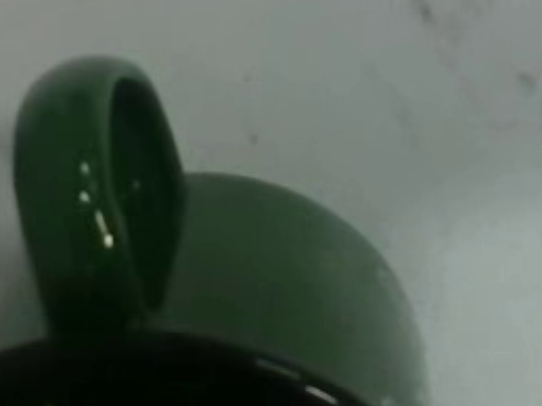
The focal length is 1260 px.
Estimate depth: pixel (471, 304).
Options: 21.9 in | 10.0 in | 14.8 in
10.0 in

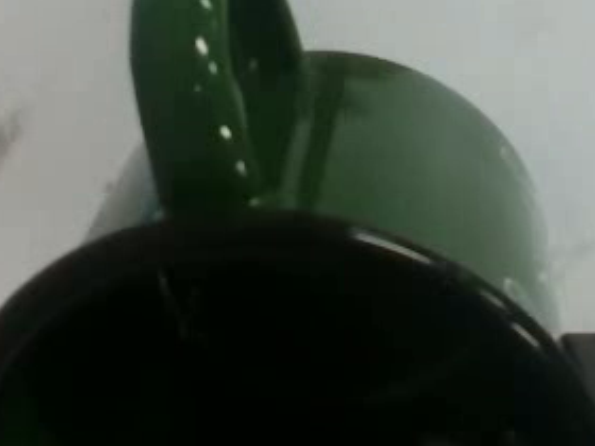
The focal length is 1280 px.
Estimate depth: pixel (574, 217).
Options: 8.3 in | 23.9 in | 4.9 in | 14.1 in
14.1 in

